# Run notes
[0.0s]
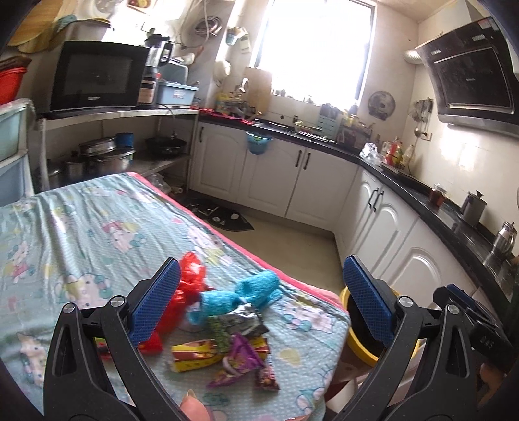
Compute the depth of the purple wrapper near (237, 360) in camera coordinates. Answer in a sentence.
The purple wrapper near (237, 360) sits about 0.173 m away.
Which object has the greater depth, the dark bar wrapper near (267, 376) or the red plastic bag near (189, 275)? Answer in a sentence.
That would be the red plastic bag.
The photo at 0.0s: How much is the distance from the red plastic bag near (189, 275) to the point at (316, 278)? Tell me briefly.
approx 1.104 m
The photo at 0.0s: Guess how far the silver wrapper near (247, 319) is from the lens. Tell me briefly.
Maybe 0.222 m.
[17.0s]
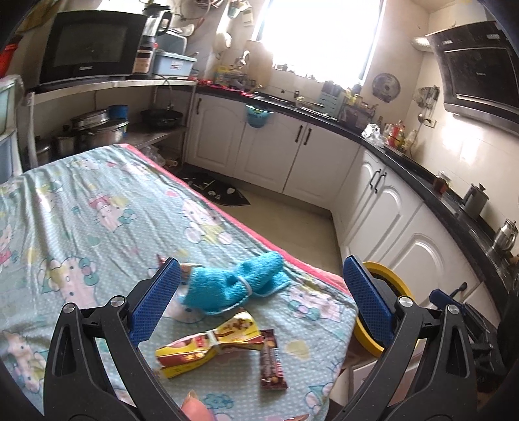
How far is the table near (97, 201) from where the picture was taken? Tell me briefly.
0.299 m, roughly.
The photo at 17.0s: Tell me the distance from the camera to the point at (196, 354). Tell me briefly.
Close to 0.155 m.
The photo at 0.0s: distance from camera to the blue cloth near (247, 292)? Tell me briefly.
About 0.285 m.
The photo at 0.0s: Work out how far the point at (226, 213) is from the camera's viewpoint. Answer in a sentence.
It's about 1.590 m away.
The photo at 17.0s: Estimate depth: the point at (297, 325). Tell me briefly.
Depth: 0.240 m.
